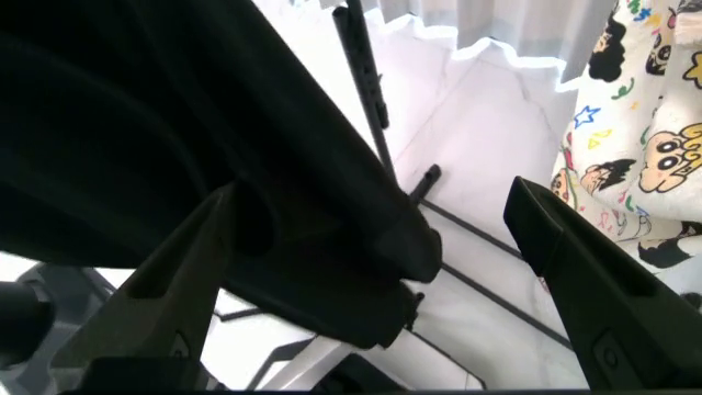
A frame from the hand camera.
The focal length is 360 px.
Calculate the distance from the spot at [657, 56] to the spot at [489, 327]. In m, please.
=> approx. 0.876 m
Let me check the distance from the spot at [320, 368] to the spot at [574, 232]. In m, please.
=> approx. 0.773 m
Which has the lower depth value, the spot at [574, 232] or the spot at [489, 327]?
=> the spot at [574, 232]
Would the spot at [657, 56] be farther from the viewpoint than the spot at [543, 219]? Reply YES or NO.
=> YES
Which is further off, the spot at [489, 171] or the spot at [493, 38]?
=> the spot at [493, 38]
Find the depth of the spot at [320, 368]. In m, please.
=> approx. 0.777 m
